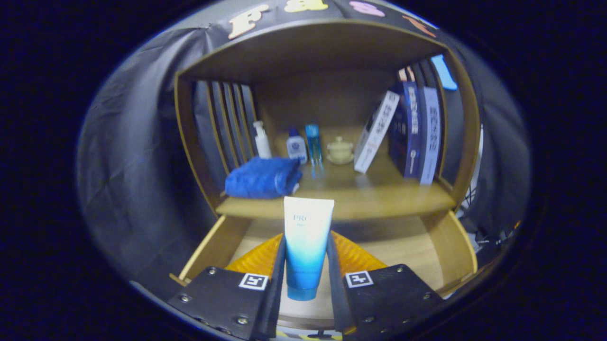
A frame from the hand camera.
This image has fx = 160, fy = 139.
Camera distance of the towel seen at x=263, y=177?
12.8 inches.
If you measured straight from the bench seen at x=379, y=196 to the towel seen at x=263, y=177 with a ruler, what would you get?
9.8 inches.
what is distance of pixel x=335, y=81 to the camera
16.5 inches.
Tell me how far into the scene the tube seen at x=306, y=246 sits, measured from the camera.
4.7 inches.
How far does the bench seen at x=379, y=196 lie from the point of view of this shot?
11.5 inches.
Can you tell how far pixel x=351, y=276 is from the camera?
2.5 inches.
Which is farther from the spot the photo was taken from, pixel x=230, y=91 or pixel x=188, y=168?
Pixel x=188, y=168.
Is pixel x=319, y=262 set back farther from the camera than pixel x=232, y=195? Reply YES or NO.
NO.
